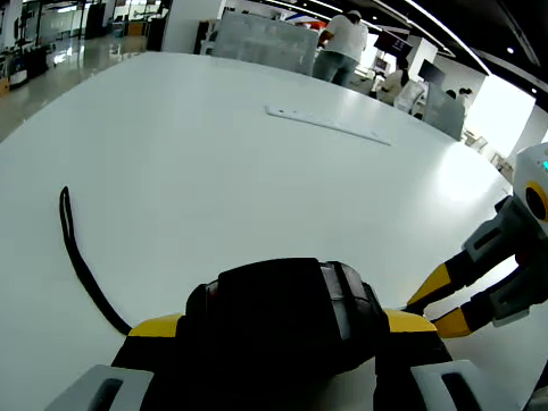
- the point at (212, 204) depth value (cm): 20.9
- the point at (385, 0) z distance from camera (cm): 333.3
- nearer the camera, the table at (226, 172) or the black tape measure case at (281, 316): black tape measure case
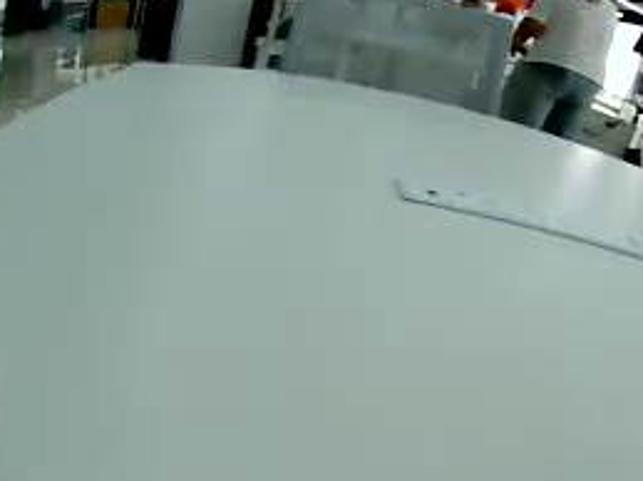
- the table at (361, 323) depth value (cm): 26.1
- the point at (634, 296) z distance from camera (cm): 34.8
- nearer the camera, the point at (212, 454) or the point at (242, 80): point at (212, 454)
